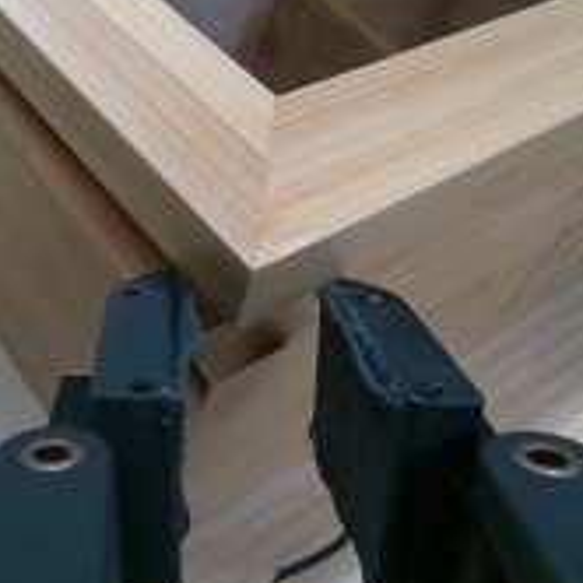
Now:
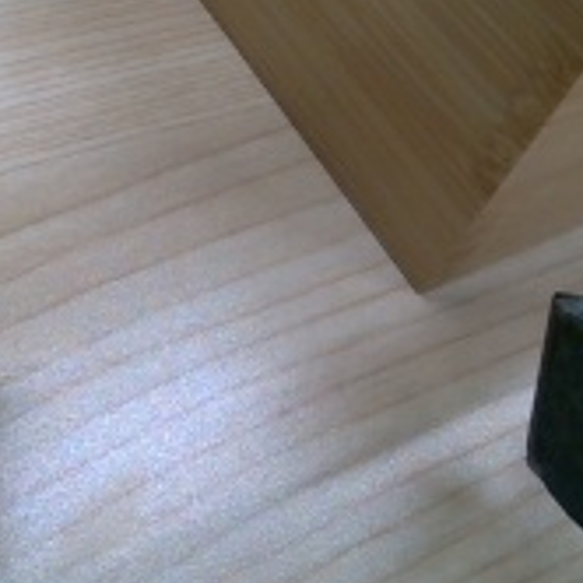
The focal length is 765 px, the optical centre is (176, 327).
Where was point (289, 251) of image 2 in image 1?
hidden
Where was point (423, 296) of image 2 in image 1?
hidden
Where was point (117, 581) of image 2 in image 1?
out of view
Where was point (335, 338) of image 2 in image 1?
out of view
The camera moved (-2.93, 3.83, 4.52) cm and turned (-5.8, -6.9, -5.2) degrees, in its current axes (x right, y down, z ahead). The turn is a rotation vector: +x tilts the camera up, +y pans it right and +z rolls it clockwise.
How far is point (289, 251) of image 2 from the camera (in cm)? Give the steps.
In image 1: hidden, so can't triangulate
Depth ~ 12.4 cm
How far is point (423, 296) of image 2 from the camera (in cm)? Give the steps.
In image 1: hidden, so can't triangulate
Depth ~ 12.3 cm
